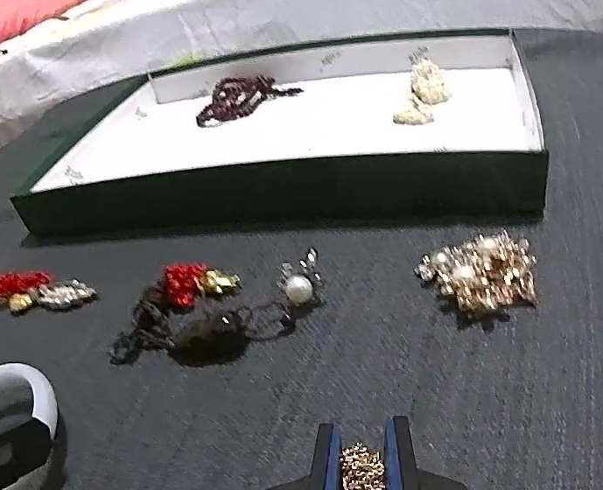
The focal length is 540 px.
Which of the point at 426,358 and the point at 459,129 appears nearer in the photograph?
the point at 426,358

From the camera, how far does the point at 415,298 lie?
8.38 inches

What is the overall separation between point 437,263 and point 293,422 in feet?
0.29

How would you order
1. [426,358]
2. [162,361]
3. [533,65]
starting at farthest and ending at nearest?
[533,65]
[162,361]
[426,358]

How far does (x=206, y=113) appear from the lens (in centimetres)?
42.6

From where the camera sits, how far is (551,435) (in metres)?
0.15

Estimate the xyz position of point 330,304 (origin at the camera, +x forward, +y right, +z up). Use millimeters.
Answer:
(221, 12, -25)

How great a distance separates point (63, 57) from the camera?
754 mm

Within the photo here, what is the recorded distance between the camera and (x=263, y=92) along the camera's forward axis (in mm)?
432

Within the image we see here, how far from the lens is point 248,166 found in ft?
0.86

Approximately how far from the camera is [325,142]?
342 millimetres

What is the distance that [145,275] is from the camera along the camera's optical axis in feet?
0.89

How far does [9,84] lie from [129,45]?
0.948 ft

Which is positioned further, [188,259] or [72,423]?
[188,259]

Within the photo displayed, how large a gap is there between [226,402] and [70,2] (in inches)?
60.21

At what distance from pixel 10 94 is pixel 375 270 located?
2.789ft

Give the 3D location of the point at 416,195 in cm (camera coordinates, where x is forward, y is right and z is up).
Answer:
(24.7, 5.3, 2.4)
